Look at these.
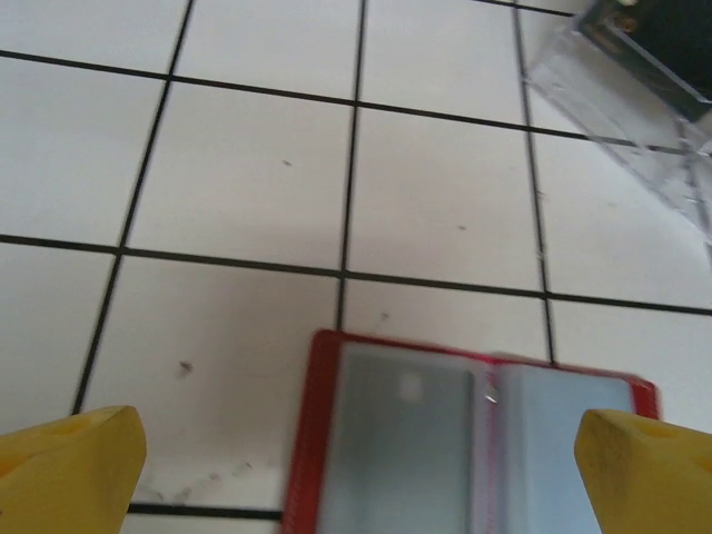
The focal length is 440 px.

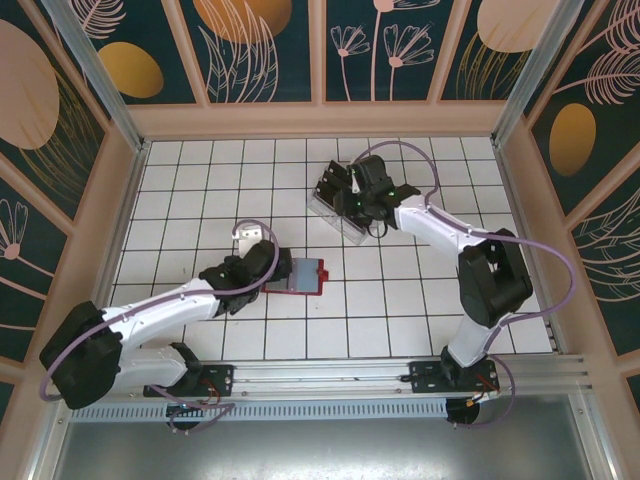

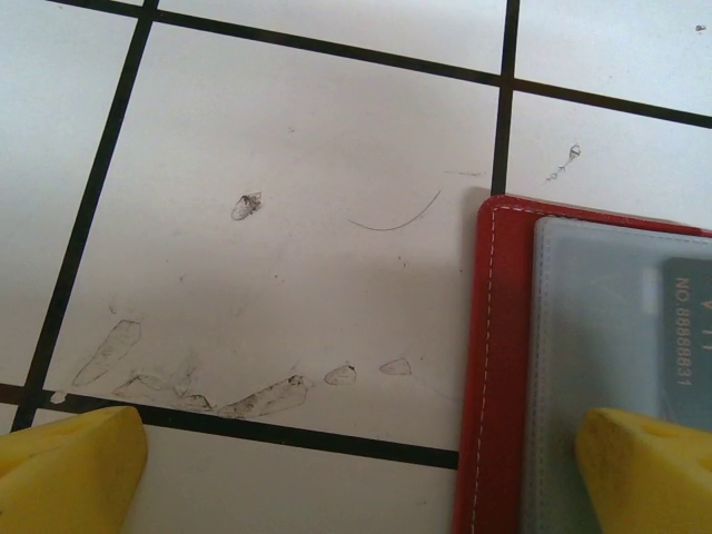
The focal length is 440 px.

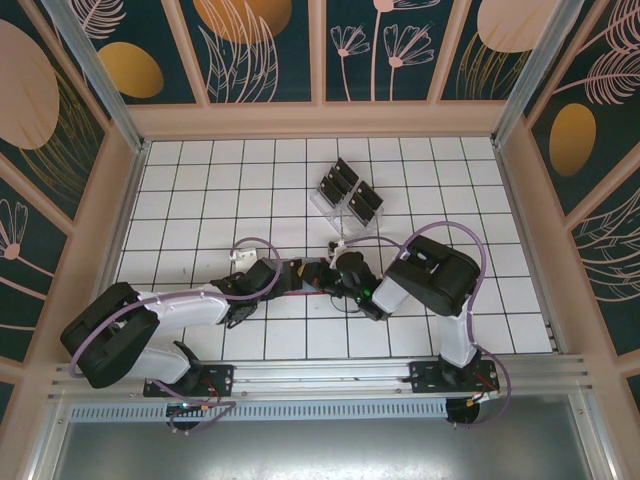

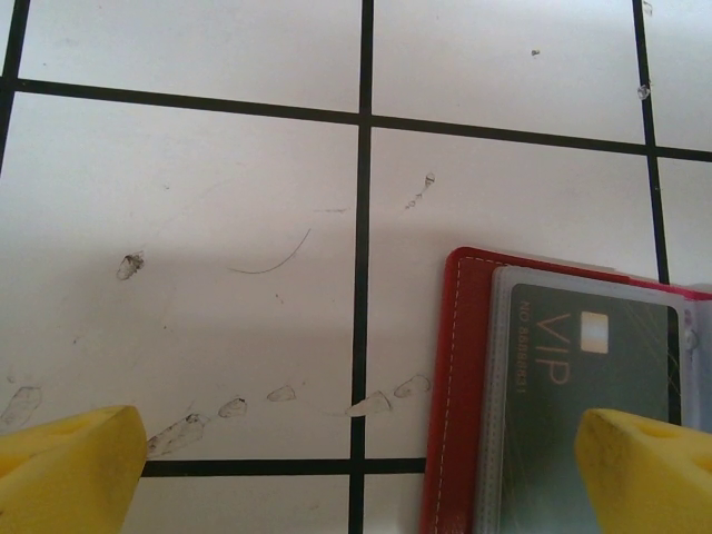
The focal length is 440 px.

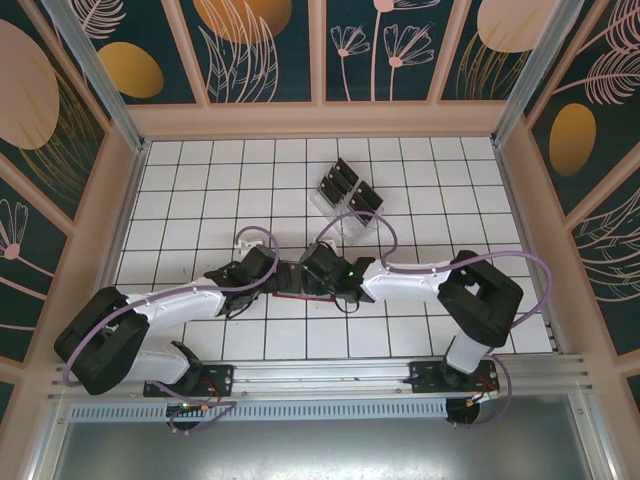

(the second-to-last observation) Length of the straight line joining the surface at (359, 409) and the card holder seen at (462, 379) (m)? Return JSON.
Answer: {"answer_m": 0.029}
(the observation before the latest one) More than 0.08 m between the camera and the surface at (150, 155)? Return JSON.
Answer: {"answer": true}
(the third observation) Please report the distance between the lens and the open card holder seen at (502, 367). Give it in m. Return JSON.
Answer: {"answer_m": 0.102}
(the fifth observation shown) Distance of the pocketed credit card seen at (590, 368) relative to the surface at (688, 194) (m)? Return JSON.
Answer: {"answer_m": 0.077}
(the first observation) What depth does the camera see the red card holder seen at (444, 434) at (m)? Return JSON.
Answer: {"answer_m": 0.181}
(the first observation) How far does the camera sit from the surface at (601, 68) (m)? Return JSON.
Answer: {"answer_m": 0.273}
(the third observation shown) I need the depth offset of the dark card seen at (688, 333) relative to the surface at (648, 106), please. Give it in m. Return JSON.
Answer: {"answer_m": -0.024}
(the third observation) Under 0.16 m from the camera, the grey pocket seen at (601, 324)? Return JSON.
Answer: {"answer": true}
